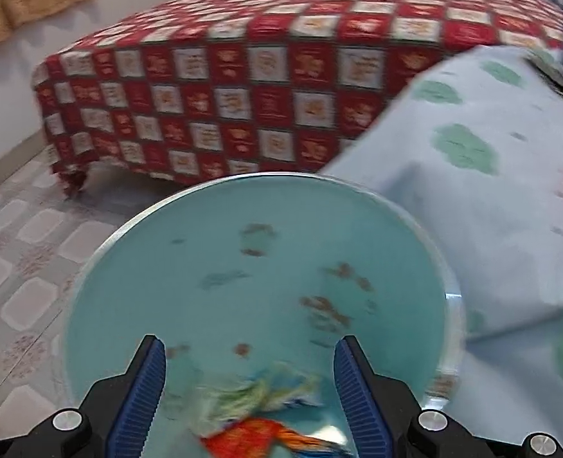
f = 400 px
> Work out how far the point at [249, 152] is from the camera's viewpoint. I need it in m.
about 0.941 metres
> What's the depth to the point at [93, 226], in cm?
about 128.9 centimetres
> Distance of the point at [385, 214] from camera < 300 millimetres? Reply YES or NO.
YES
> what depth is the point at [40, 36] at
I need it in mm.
about 1705 millimetres
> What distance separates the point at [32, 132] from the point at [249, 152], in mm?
about 1622 millimetres
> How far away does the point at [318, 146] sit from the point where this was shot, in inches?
about 33.4 inches
